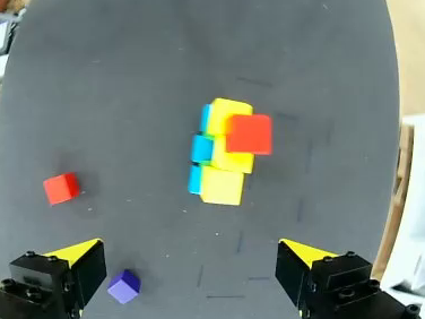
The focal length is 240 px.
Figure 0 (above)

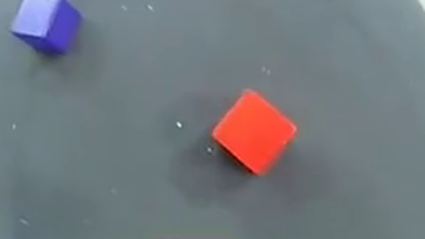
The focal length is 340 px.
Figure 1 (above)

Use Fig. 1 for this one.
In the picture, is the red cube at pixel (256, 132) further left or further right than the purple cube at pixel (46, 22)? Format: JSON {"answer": "right"}
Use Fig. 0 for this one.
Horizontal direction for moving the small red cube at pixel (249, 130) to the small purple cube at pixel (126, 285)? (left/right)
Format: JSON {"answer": "left"}
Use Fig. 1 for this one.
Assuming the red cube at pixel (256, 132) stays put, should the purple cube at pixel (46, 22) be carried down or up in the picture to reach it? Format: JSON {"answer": "down"}
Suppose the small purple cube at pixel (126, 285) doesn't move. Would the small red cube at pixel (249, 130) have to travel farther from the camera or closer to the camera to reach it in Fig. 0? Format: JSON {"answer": "farther"}
